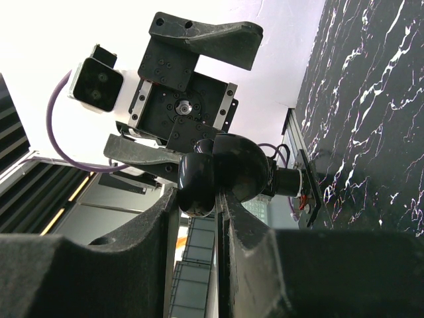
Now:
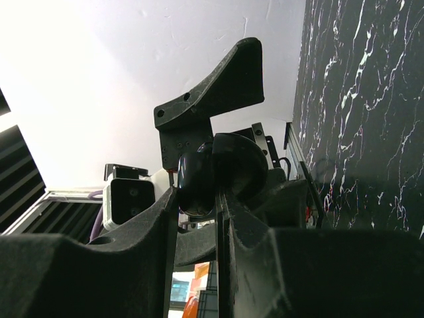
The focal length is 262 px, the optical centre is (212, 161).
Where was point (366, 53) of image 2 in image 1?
[400, 50]
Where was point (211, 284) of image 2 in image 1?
[188, 256]
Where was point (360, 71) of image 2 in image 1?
[390, 68]
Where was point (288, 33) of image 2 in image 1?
[306, 15]
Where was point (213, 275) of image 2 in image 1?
[191, 248]
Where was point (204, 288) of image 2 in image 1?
[180, 259]
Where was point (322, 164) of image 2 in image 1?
[328, 156]
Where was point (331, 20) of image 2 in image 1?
[361, 8]
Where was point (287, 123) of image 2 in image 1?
[289, 109]
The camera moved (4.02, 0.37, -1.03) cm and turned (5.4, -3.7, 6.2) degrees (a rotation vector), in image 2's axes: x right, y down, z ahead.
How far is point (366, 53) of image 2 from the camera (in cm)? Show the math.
Same point in image 1: (400, 50)
Lens distortion: small
With the camera's turn undone = (400, 50) rotated by (-5.4, 3.7, -6.2) degrees = (407, 53)
Disparity in x = 407 − 366 = 41 px
Pixels from centre = 407 − 212 = 195 px
Depth = (focal length × move right − pixels from centre × move ahead) ÷ disparity = (262 × 4.02 − 195 × (-1.03)) ÷ 41 = (1053.24 − (-200.85)) ÷ 41 = 1254.09 ÷ 41 = 30.6 cm
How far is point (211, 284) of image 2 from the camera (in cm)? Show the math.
Same point in image 1: (188, 256)
Lens distortion: small
With the camera's turn undone = (188, 256) rotated by (-5.4, 3.7, -6.2) degrees = (216, 286)
Disparity in x = 216 − 211 = 5 px, too small to triangulate
Depth ≈ 253.2 cm
